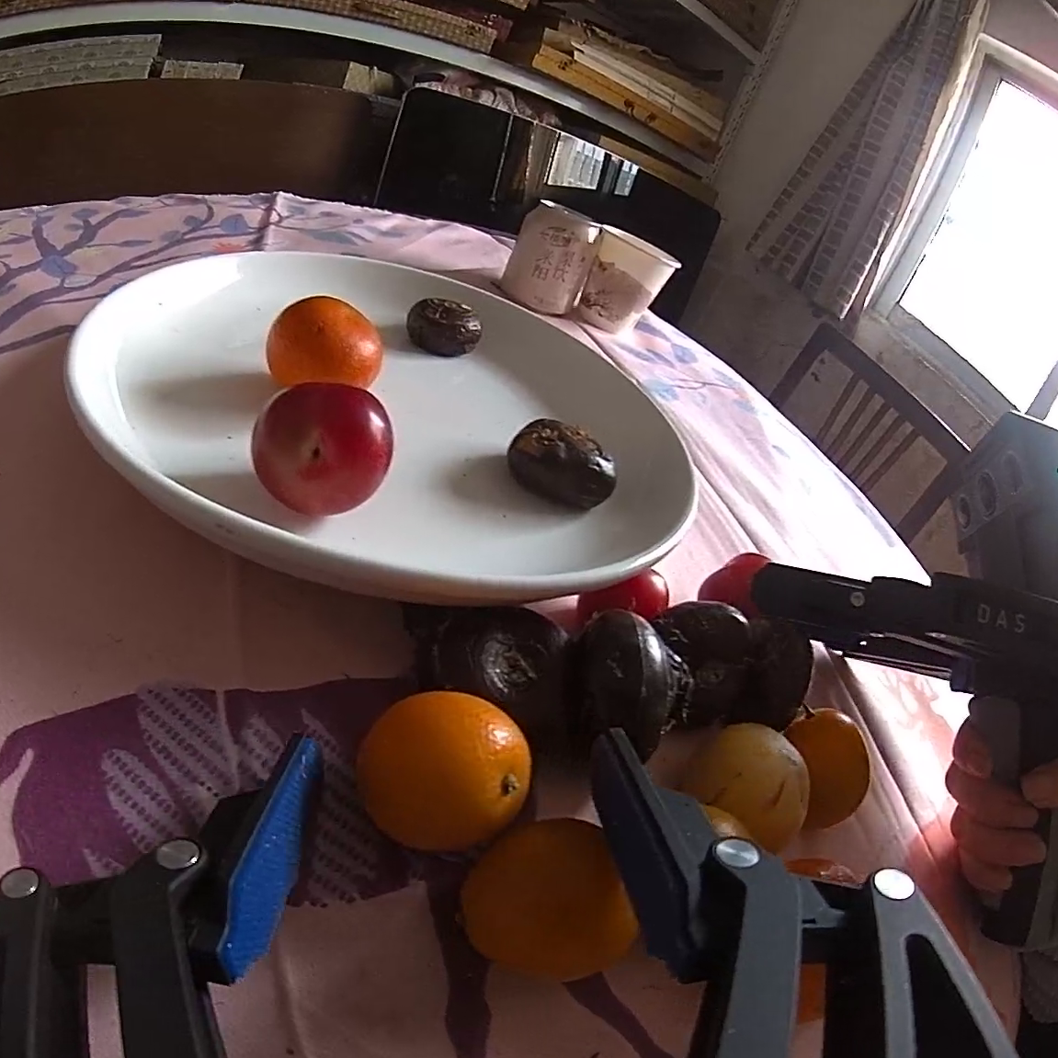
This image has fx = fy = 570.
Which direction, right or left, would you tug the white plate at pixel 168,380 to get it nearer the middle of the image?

right

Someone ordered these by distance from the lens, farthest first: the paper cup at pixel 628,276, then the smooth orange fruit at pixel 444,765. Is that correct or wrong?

correct

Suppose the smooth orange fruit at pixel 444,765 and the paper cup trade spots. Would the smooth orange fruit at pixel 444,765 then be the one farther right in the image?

yes

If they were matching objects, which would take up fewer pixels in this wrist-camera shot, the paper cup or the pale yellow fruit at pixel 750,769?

the paper cup

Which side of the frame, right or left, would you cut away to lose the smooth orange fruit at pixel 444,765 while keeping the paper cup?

left

